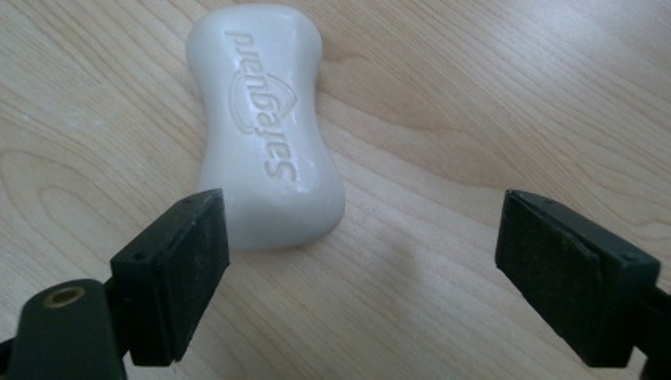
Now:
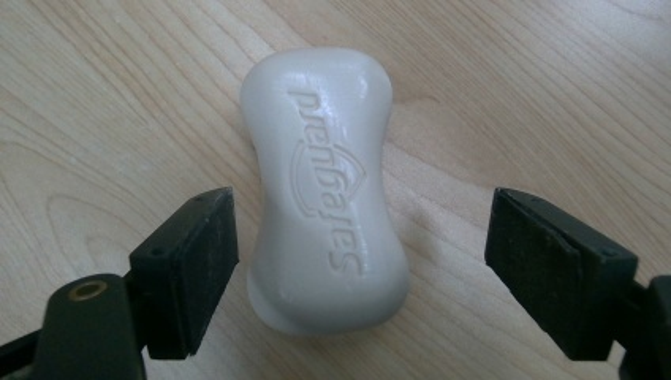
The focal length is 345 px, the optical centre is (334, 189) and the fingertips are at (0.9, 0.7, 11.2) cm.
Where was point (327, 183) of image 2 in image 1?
[262, 105]
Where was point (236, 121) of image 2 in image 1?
[185, 79]
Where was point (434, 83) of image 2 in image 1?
[363, 44]
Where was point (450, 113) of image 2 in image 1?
[378, 68]
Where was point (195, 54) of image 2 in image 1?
[146, 24]
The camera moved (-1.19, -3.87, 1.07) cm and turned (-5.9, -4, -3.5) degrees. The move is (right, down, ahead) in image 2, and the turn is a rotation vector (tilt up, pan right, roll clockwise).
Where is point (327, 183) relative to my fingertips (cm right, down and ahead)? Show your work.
In image 1: (262, 105)
Lens distortion: small
Without the rotation = (262, 105) rotated by (5.9, 4, 3.5) degrees = (291, 64)
Disparity in y = 64 - 183 = -119 px
Pixels from centre = 64 - 189 = -125 px
Depth = (focal length * move down - pixels from centre * move ahead) / disparity = (345 * (-3.87) - (-125) * 1.07) / (-119) = (-1335.15 - (-133.75)) / (-119) = -1201.4 / (-119) = 10.1 cm
Right of the camera = (x - centre x) * depth / focal length = (327 - 334) * 10.1 / 345 = -0.2 cm
Down from the camera = (y - centre y) * depth / focal length = (183 - 189) * 10.1 / 345 = -0.2 cm
From the fingertips = (right, down, depth) - fingertips = (-0.2, -0.2, 10.1) - (0.9, 0.7, 11.2) = (-1.1, -0.9, -1.1) cm
Would the fingertips close on that exact spot? maybe
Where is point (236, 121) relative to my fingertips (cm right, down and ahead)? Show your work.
In image 1: (185, 79)
Lens distortion: small
Without the rotation = (185, 79) rotated by (5.9, 4, 3.5) degrees = (216, 34)
Disparity in y = 34 - 121 = -87 px
Pixels from centre = 34 - 189 = -155 px
Depth = (focal length * move down - pixels from centre * move ahead) / disparity = (345 * (-3.87) - (-155) * 1.07) / (-87) = (-1335.15 - (-165.85)) / (-87) = -1169.3 / (-87) = 13.4 cm
Right of the camera = (x - centre x) * depth / focal length = (236 - 334) * 13.4 / 345 = -3.8 cm
Down from the camera = (y - centre y) * depth / focal length = (121 - 189) * 13.4 / 345 = -2.6 cm
From the fingertips = (right, down, depth) - fingertips = (-3.8, -2.6, 13.4) - (0.9, 0.7, 11.2) = (-4.7, -3.3, 2.2) cm
Would the fingertips close on that exact spot? no
